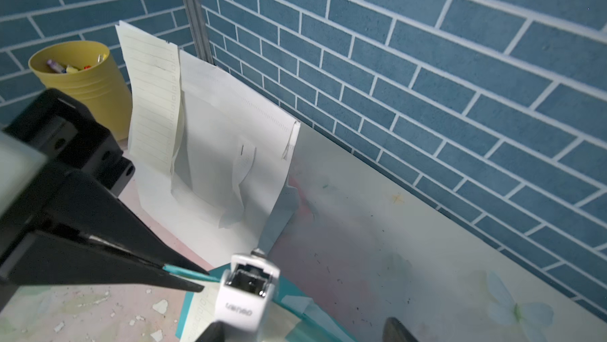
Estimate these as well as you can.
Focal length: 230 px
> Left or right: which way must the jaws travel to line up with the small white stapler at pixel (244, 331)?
Left
